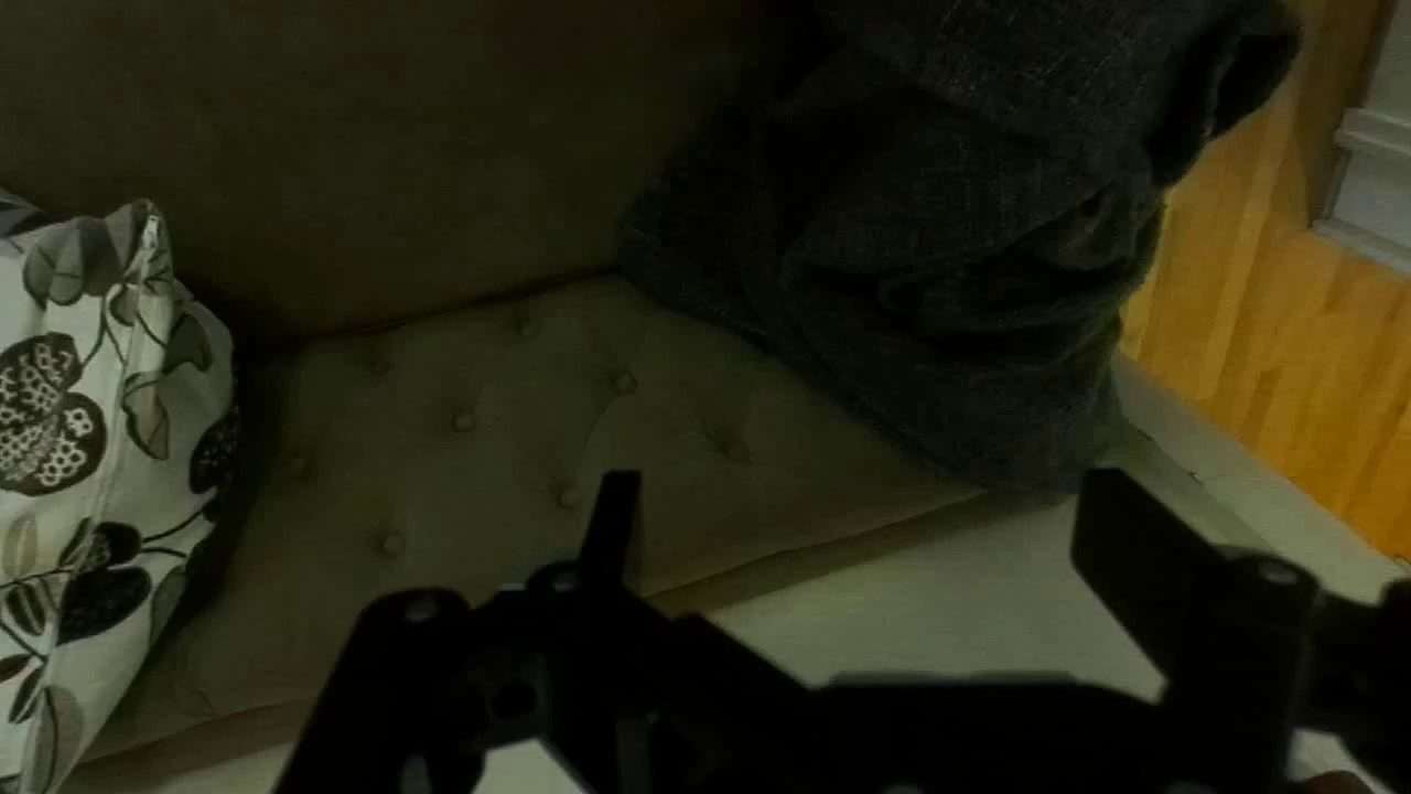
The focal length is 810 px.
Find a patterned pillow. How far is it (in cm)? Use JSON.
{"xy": [119, 417], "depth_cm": 54.7}
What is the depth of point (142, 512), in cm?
58.0
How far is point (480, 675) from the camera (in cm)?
10.9
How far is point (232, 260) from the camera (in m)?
0.727
